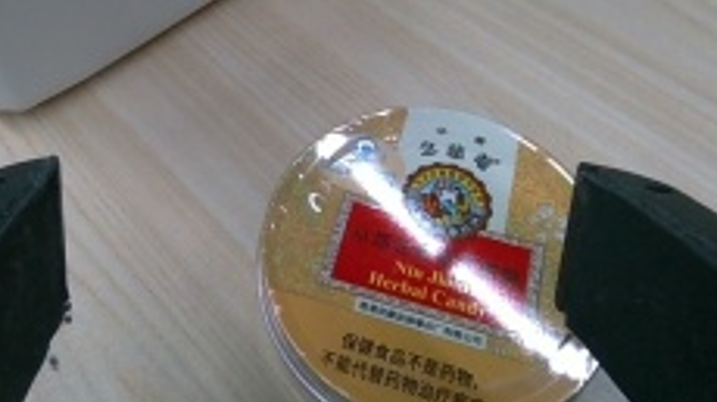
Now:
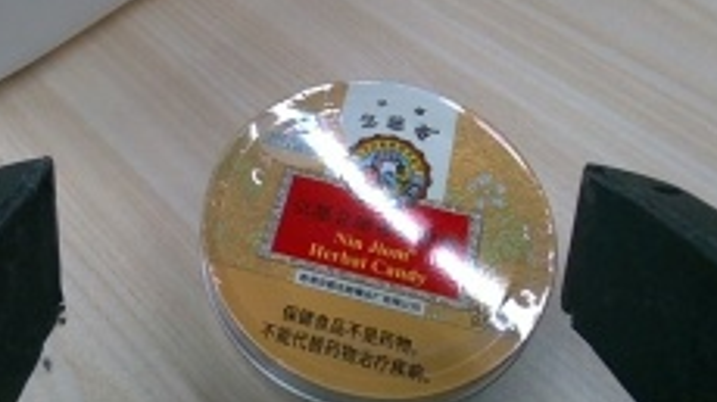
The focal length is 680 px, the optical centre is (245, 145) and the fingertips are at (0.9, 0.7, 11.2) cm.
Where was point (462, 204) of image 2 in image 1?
[523, 236]
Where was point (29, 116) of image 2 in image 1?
[84, 132]
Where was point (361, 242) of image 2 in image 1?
[420, 272]
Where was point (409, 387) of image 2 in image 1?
out of view
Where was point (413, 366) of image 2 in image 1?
[474, 400]
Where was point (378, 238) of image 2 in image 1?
[438, 268]
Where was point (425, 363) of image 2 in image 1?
[487, 398]
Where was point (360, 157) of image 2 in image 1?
[419, 185]
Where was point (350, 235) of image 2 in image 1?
[410, 264]
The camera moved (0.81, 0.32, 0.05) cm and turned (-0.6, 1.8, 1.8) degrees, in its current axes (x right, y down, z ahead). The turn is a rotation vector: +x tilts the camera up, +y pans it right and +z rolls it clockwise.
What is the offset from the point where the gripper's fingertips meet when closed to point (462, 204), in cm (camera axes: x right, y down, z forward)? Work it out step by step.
Same point in image 1: (523, 236)
Lens distortion: small
With the camera's turn undone = (523, 236) rotated by (0.6, -1.8, -1.8) degrees = (501, 219)
Parallax in x = 501 - 462 = 39 px
Pixels from centre = 501 - 245 = 256 px
Depth = (focal length * move right - pixels from centre * move ahead) / parallax = (680 * 0.81 - 256 * 0.05) / 39 = (550.8 - 12.8) / 39 = 538 / 39 = 13.8 cm
Right of the camera = (x - centre x) * depth / focal length = (462 - 245) * 13.8 / 680 = 4.4 cm
Down from the camera = (y - centre y) * depth / focal length = (204 - 145) * 13.8 / 680 = 1.2 cm
Offset = (right, down, depth) - fingertips = (4.4, 1.2, 13.8) - (0.9, 0.7, 11.2) = (3.5, 0.5, 2.6) cm
Between the fingers? no
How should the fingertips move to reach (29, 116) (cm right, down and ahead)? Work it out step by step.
Same point in image 1: (84, 132)
Lens distortion: small
With the camera's turn undone = (84, 132) rotated by (0.6, -1.8, -1.8) degrees = (61, 130)
Parallax in x = 61 - 29 = 32 px
Pixels from centre = 61 - 245 = -184 px
Depth = (focal length * move right - pixels from centre * move ahead) / parallax = (680 * 0.81 - (-184) * 0.05) / 32 = (550.8 - (-9.2)) / 32 = 560 / 32 = 17.5 cm
Right of the camera = (x - centre x) * depth / focal length = (29 - 245) * 17.5 / 680 = -5.6 cm
Down from the camera = (y - centre y) * depth / focal length = (116 - 145) * 17.5 / 680 = -0.7 cm
Offset = (right, down, depth) - fingertips = (-5.6, -0.7, 17.5) - (0.9, 0.7, 11.2) = (-6.5, -1.4, 6.3) cm
Between the fingers? no
